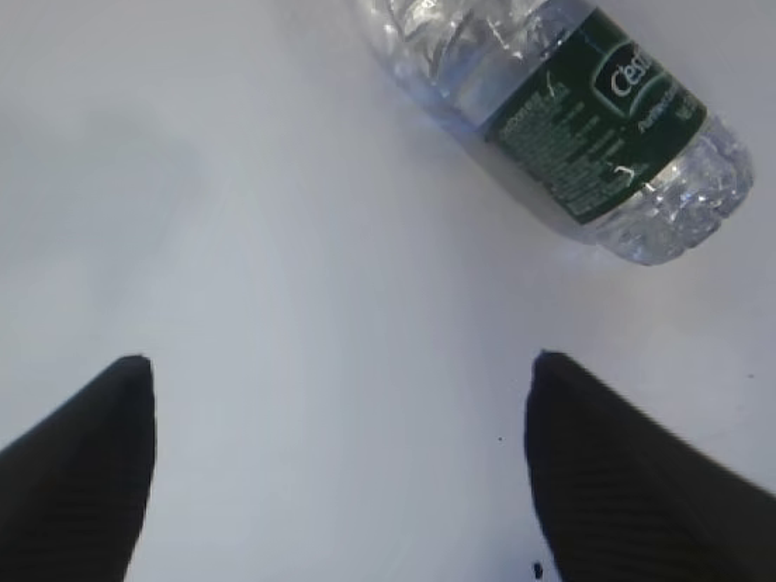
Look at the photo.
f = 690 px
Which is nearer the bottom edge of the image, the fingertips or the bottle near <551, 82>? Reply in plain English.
The fingertips are closer to the bottom edge than the bottle near <551, 82>.

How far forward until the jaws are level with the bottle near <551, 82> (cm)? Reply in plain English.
The forward distance from the fingertips along the gripper's axis to the bottle near <551, 82> is 13.4 centimeters.

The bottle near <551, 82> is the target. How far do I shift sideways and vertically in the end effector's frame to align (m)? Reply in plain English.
To line the gripper up with the bottle near <551, 82> in its own frame, it should move 0.073 meters to the right and 0.033 meters up.

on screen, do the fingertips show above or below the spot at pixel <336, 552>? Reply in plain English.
In the shot, the fingertips are above the spot at pixel <336, 552>.

